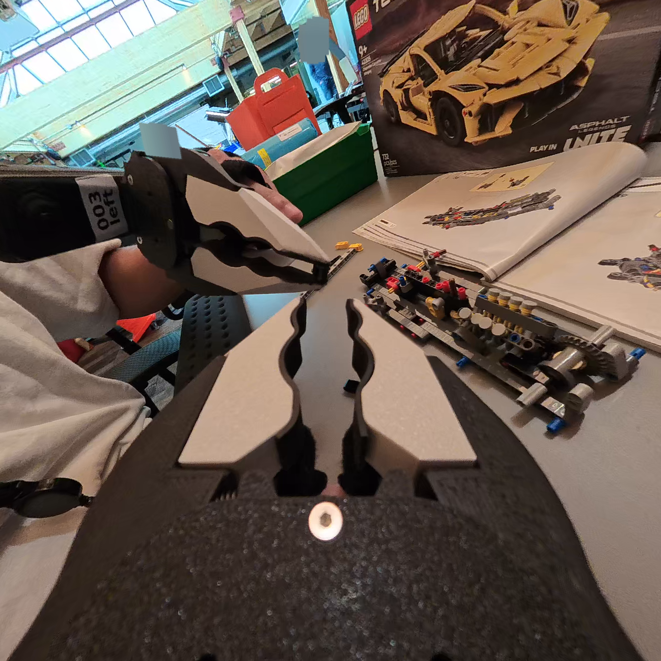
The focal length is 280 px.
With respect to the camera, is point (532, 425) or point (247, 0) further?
point (247, 0)

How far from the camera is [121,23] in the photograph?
168.45 inches

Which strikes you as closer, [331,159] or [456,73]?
[456,73]

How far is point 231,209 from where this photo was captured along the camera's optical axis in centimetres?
15.9

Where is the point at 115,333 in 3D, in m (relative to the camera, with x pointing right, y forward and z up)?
(-0.599, 0.774, -0.008)

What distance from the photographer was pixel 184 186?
0.171 m

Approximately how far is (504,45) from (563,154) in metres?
0.144

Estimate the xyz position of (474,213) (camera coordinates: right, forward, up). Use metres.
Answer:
(0.175, 0.336, 0.142)

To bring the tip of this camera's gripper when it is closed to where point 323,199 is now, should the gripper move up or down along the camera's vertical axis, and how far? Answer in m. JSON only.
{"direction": "up", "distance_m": 0.253}

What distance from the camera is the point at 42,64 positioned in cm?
411.2

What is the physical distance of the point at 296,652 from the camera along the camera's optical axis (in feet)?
0.121

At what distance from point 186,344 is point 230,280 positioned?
0.228 metres

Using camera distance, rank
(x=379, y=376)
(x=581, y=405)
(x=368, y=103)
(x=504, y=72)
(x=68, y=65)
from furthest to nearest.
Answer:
(x=68, y=65), (x=368, y=103), (x=504, y=72), (x=581, y=405), (x=379, y=376)

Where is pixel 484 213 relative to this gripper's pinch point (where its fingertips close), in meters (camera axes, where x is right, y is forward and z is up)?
(0.181, 0.173, 0.122)

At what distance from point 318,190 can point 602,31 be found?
40.3 cm

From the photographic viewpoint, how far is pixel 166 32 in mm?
4555

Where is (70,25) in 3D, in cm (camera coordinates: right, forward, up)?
(-375.8, 400.7, 440.0)

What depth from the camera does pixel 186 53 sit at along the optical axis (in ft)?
15.690

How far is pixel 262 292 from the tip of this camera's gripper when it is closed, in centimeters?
5.2

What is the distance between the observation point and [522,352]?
0.178 metres

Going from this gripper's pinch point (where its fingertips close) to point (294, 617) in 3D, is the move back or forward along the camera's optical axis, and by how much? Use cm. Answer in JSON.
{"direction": "back", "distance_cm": 11.3}

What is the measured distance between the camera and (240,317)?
0.367 m

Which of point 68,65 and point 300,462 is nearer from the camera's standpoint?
point 300,462

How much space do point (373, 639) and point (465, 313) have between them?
0.185m

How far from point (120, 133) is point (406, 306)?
6908 millimetres

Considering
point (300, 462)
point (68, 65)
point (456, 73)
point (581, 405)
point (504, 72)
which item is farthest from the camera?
point (68, 65)

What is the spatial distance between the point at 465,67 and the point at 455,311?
1.181 ft
